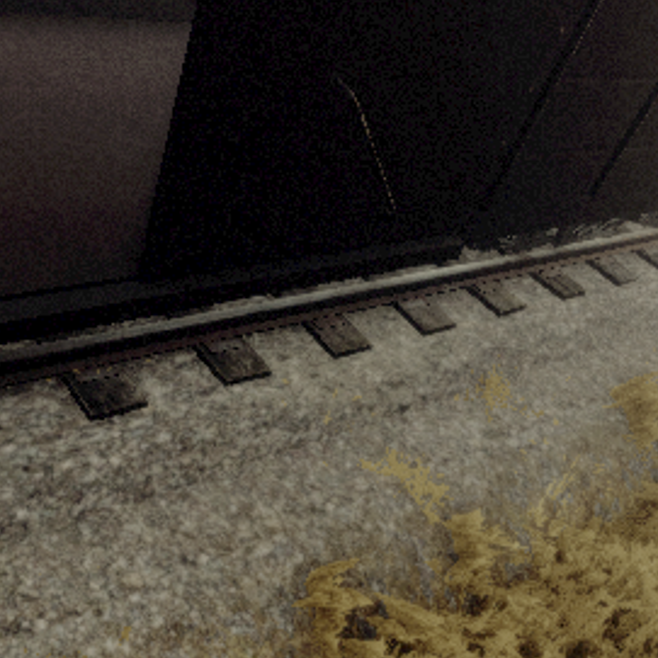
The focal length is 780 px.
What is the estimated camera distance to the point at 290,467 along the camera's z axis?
16.8ft

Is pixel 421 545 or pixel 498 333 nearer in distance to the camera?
pixel 421 545

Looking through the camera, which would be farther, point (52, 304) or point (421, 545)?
point (421, 545)

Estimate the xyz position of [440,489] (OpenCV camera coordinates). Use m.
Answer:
(0.73, 1.12, 5.34)

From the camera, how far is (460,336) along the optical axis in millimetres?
6920

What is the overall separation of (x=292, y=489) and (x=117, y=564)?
52.1 inches

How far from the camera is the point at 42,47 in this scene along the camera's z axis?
560cm

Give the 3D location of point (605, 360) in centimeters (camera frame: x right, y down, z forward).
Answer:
(255, 36, 778)

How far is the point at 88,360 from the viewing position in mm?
4915

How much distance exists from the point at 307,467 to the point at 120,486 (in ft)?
4.37

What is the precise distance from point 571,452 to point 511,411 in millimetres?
567

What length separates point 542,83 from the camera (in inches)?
195

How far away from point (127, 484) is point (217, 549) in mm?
664

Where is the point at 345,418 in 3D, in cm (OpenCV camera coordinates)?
(9, 68, 567)

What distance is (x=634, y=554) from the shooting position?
18.4ft

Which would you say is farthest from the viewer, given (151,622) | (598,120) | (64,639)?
(598,120)

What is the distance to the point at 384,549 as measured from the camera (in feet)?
16.2

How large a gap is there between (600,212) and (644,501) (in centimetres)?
239

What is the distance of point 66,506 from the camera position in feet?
13.7

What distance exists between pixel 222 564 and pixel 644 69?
13.8 feet

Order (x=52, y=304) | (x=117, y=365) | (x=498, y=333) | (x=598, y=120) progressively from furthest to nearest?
(x=498, y=333)
(x=598, y=120)
(x=117, y=365)
(x=52, y=304)

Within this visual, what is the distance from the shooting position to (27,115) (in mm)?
4710
